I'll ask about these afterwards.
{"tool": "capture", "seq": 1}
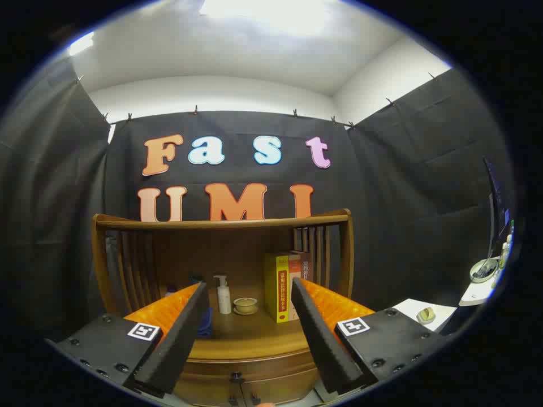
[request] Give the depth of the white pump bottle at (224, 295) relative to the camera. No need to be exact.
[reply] about 57 centimetres
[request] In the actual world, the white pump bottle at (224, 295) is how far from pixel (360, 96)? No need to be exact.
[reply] about 267 centimetres
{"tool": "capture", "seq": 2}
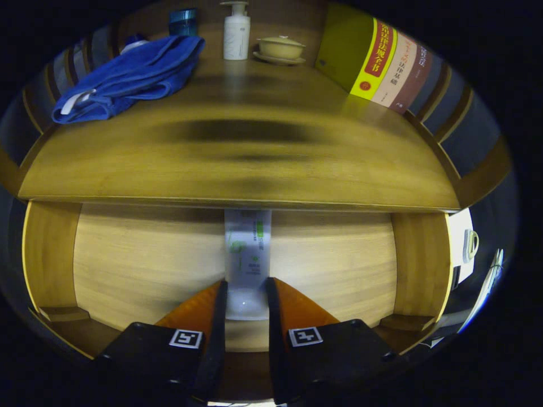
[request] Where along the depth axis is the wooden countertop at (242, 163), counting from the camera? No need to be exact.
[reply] about 10 centimetres
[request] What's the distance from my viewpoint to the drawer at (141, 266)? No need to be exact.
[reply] about 17 centimetres
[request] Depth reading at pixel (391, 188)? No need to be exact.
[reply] about 11 centimetres
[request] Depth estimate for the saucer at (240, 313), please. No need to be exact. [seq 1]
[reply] about 54 centimetres
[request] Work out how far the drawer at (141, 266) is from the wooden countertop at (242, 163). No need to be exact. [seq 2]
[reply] about 19 centimetres
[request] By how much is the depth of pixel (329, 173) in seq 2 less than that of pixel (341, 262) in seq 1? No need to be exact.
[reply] 28 centimetres
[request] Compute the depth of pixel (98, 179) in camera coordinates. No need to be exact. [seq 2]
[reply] about 8 centimetres
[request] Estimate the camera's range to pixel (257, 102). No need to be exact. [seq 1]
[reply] about 172 centimetres
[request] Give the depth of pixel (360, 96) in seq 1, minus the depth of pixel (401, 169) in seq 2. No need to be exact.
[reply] 166 centimetres
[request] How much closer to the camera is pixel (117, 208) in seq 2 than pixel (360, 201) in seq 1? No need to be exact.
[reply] 110 centimetres
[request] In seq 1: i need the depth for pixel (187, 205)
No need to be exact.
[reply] about 95 centimetres
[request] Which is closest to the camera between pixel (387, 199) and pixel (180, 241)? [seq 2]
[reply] pixel (387, 199)
